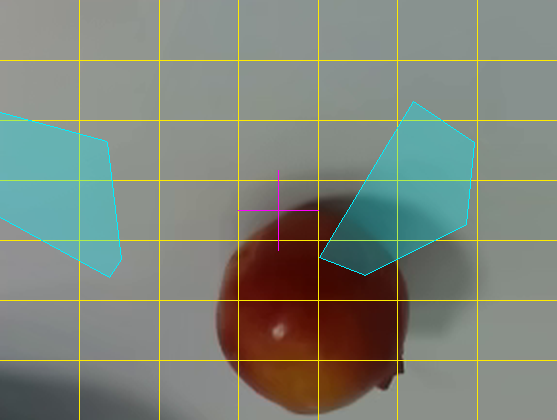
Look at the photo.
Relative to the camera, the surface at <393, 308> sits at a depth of 44.2cm.
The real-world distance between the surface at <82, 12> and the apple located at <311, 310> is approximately 13.1cm.
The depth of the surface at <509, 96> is 42.2cm.
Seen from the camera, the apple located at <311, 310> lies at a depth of 42.7cm.
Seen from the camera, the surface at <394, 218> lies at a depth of 46.6cm.
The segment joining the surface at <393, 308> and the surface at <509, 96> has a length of 9.0cm.
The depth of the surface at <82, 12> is 40.9cm.
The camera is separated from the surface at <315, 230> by 44.1cm.
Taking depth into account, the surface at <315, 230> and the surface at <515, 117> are 8.5cm apart.
